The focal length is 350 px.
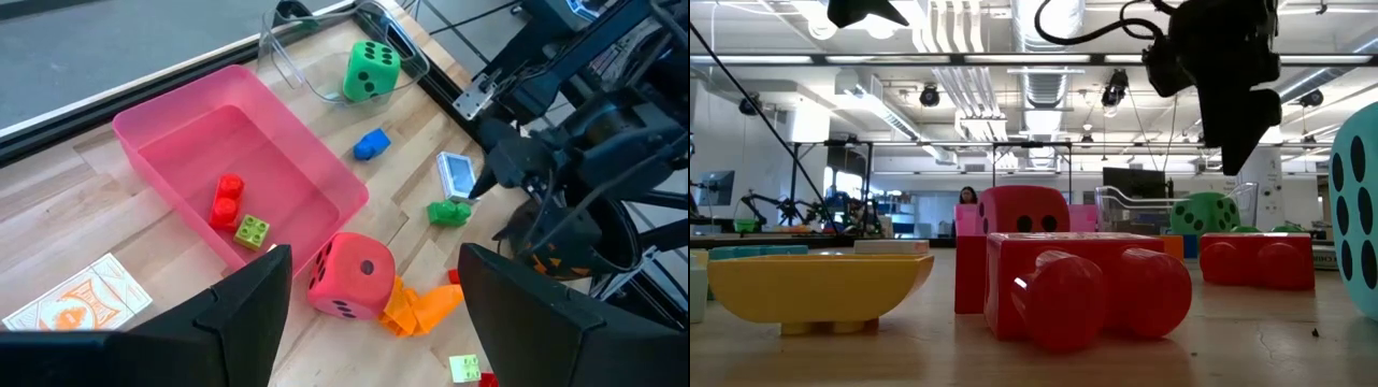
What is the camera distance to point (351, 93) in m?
0.582

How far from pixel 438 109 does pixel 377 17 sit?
0.241 m

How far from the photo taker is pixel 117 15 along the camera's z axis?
148.6 cm

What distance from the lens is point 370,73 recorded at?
0.553 meters

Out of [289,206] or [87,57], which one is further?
[87,57]

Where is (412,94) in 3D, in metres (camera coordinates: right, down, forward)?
(0.135, -0.207, 0.707)

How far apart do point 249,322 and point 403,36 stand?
30.70 inches

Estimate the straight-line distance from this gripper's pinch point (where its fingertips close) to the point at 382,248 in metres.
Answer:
0.309

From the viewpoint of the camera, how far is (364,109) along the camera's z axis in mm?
625

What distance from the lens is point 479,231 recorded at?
611mm

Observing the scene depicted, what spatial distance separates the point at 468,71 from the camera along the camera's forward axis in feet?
2.692

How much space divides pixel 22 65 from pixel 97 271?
4.555 ft

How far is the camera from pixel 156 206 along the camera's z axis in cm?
40.2

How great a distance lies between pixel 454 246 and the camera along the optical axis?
1.867 feet

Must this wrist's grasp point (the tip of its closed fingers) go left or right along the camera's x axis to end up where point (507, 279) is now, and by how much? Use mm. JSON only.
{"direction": "right", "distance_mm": 27}

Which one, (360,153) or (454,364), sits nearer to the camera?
(454,364)

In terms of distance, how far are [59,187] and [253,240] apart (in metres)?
0.212

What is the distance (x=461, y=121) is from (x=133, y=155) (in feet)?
1.953

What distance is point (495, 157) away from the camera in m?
0.396

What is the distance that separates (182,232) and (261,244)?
0.091 meters

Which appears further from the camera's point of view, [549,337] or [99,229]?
[99,229]

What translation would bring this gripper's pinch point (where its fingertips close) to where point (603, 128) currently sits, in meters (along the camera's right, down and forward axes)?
(0.236, -0.084, 0.220)

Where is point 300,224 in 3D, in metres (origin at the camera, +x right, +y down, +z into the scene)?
(-0.063, 0.037, 0.470)

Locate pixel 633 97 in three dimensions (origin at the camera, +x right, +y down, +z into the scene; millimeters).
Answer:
(275, -95, 330)

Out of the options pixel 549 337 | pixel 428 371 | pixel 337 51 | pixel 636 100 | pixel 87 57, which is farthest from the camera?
pixel 87 57

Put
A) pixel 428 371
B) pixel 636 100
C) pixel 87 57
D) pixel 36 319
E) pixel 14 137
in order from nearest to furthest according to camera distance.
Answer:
pixel 36 319, pixel 636 100, pixel 14 137, pixel 428 371, pixel 87 57

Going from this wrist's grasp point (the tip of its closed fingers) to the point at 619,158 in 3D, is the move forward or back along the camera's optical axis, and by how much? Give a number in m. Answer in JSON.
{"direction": "forward", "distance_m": 0.198}
